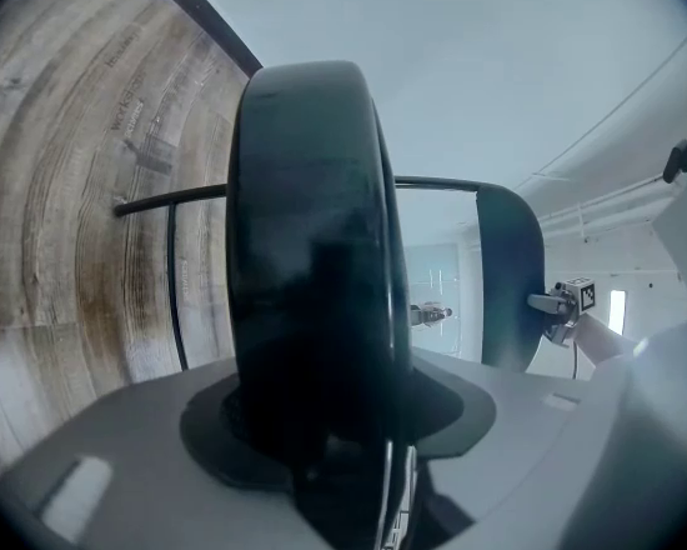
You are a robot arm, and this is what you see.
Depth order question: does the surface at (205,141) come after the seat @ (312,253) going away from the camera? True or false?
True
Depth order question: does the surface at (289,280) come after the surface at (427,108) going away from the camera? True or false?
False
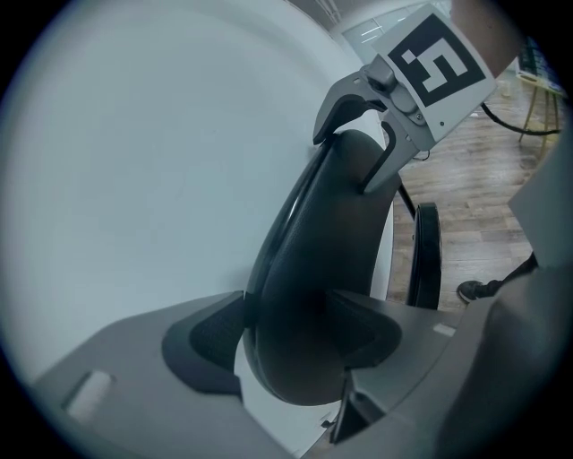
Depth order question: does the surface at (402,208) come after the surface at (325,161) going away from the camera? True or false?
True
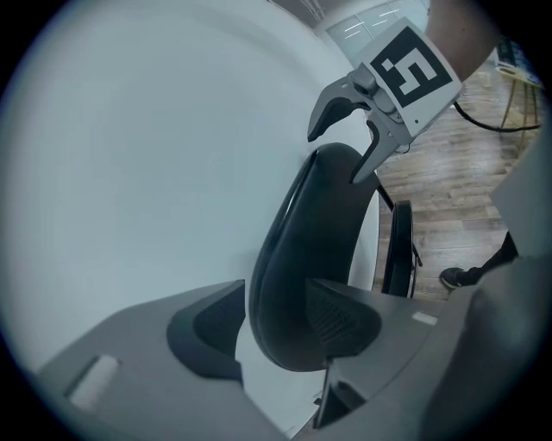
Depth order question: does the surface at (344,113) come after the surface at (162,185) going away from the camera? True or false?
True
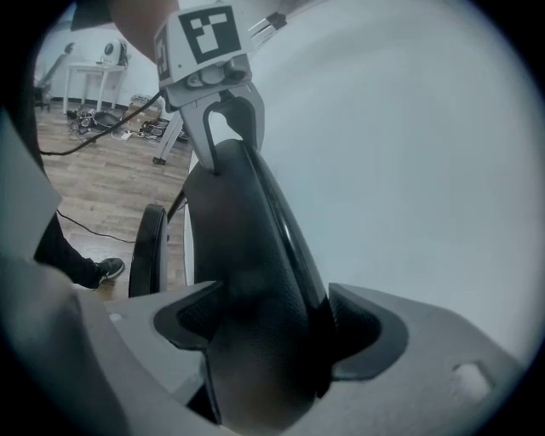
Depth order question: does the surface at (366,272) come after the surface at (340,200) going away from the camera? True or false?
False
